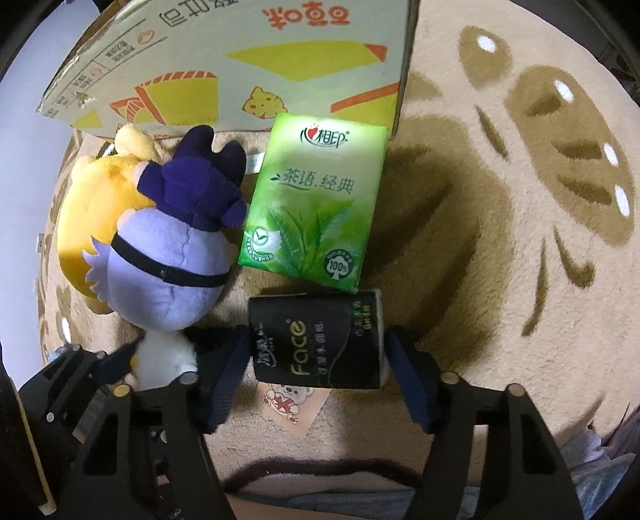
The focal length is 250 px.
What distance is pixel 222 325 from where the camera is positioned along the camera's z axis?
0.139 metres

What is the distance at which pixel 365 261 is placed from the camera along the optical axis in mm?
120

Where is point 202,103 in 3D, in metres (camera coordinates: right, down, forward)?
(-0.061, -0.084, 0.097)

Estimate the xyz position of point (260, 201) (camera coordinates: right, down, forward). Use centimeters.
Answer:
(-2.5, -2.7, 9.9)

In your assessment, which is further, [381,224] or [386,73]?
[381,224]

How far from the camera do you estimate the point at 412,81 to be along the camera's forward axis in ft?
0.370

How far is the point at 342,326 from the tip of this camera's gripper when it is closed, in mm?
31

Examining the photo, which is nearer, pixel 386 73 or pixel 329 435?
pixel 386 73

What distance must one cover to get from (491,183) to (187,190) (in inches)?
5.97

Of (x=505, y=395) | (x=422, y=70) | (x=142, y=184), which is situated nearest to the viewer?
(x=505, y=395)

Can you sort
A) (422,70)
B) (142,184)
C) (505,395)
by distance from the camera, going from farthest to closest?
(422,70), (142,184), (505,395)

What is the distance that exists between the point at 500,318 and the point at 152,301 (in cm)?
17.1

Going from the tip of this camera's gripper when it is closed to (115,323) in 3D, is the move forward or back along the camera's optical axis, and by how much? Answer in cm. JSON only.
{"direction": "forward", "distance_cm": 3.2}

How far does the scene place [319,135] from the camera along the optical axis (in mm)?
93

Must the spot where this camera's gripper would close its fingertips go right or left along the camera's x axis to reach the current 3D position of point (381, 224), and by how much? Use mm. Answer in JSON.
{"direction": "right", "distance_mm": 29}

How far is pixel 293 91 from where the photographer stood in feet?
0.280

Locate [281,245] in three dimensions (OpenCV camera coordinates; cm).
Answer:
(-1.5, -0.8, 9.9)

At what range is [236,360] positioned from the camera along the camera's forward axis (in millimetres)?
94

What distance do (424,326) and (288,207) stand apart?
86 mm

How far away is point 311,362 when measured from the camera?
0.104 m

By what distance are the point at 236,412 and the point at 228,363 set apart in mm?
82

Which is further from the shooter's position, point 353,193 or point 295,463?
point 295,463

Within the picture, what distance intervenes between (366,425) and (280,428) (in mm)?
54

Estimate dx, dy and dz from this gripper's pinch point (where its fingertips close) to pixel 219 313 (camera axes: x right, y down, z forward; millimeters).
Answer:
(-62, -7, 10)

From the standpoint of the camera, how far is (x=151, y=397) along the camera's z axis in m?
0.064

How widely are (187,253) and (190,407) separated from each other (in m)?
0.061

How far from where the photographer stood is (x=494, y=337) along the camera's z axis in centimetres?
10.4
